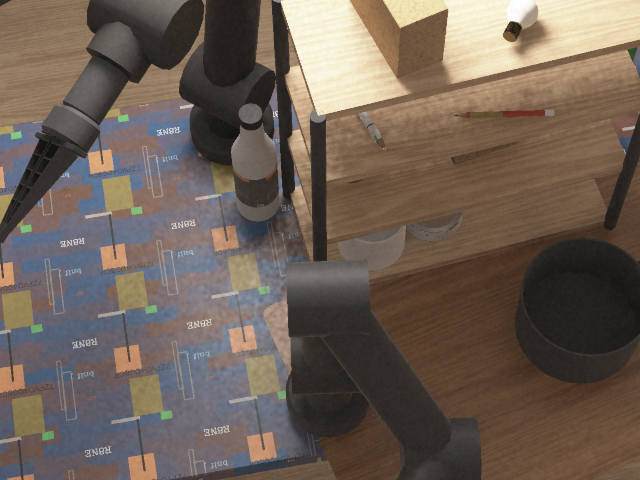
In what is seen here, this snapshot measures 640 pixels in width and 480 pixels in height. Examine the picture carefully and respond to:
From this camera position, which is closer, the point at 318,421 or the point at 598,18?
the point at 598,18

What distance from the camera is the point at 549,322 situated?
202.7 cm

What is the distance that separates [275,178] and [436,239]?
9.27 inches

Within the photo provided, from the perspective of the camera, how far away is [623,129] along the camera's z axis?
2173 mm

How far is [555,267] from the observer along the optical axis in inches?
80.36

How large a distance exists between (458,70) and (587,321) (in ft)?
1.655

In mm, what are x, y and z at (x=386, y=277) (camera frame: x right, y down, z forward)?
(90, 51, 2055)

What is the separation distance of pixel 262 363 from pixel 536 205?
442mm

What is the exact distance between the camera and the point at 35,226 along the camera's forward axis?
6.909 feet

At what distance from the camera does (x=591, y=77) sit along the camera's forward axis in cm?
184.6

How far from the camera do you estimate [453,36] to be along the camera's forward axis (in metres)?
1.697

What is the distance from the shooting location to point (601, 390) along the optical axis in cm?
198.6

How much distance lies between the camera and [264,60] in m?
3.094

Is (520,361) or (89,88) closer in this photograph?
(89,88)

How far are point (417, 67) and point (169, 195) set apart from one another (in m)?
0.573

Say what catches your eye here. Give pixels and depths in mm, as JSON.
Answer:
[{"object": "pencil", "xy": [508, 113], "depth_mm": 1813}, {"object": "bottle", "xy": [255, 167], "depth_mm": 1981}]

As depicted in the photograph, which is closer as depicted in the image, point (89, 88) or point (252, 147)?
point (89, 88)

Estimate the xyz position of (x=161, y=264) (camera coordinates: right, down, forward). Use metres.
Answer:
(-0.218, 0.034, 2.077)
